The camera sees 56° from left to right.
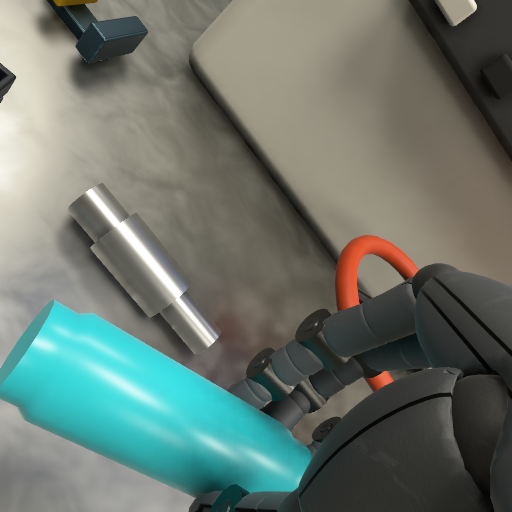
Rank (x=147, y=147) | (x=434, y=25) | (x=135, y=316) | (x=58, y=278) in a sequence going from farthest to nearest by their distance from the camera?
1. (x=147, y=147)
2. (x=434, y=25)
3. (x=135, y=316)
4. (x=58, y=278)

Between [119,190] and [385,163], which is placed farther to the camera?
[385,163]

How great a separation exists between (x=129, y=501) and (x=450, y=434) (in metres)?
0.327

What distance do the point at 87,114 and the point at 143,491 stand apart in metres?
0.339

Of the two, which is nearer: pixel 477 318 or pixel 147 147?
pixel 477 318

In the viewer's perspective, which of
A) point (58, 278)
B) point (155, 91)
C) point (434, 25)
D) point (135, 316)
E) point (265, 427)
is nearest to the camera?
point (265, 427)

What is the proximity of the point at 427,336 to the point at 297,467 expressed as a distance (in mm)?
68

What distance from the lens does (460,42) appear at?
443mm

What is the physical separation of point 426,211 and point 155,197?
1.031 ft

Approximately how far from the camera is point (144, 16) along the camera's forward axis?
1.965 feet

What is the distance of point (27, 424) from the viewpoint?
12.29 inches

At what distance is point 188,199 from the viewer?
514 millimetres

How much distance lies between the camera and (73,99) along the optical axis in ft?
1.502

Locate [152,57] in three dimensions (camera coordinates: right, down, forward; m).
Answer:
(-0.125, -0.239, 0.575)

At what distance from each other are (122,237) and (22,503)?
0.622 ft

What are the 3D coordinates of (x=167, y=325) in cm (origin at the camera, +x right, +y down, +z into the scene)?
(-7.9, 6.2, 42.5)

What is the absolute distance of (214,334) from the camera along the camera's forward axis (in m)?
0.407

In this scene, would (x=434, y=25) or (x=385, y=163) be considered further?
(x=385, y=163)

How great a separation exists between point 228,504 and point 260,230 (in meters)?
0.480

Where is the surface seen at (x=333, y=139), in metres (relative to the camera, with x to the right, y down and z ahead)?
(0.092, -0.138, 0.567)

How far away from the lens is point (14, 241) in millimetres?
358

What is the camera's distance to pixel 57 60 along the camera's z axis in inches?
18.28

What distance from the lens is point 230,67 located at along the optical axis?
57.6cm
